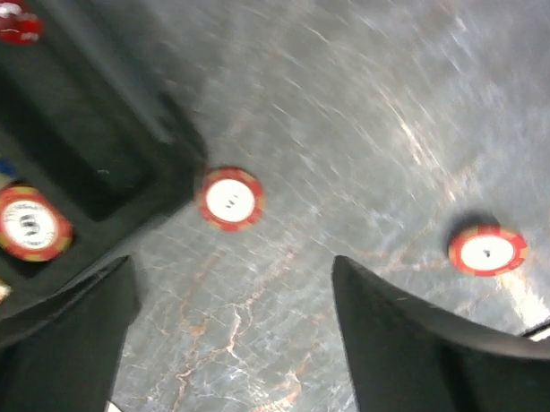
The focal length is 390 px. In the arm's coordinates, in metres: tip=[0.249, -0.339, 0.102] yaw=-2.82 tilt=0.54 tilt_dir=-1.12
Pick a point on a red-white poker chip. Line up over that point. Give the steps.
Red-white poker chip: at (489, 250)
Spot straight below the gripper: (245, 198)
Error right in the picture ≈ 0.148 m
Error up in the picture ≈ -0.031 m
Picture right, in the arm's axes = (cos(yaw), sin(yaw)) = (cos(-2.82), sin(-2.82)) = (-0.949, -0.316)
Picture up, in the arm's axes = (-sin(yaw), cos(yaw)) = (0.316, -0.949)
Move = error right × picture right + error up × picture up = 0.148 × (-0.949, -0.316) + (-0.031) × (0.316, -0.949) = (-0.150, -0.017) m
Target = tip + move = (0.249, -0.339) + (-0.150, -0.017) = (0.099, -0.356) m
Length of the move = √((-0.150)² + (-0.017)²) = 0.151 m
Already lined up (within 0.02 m)? 0.151 ≥ 0.02, so no
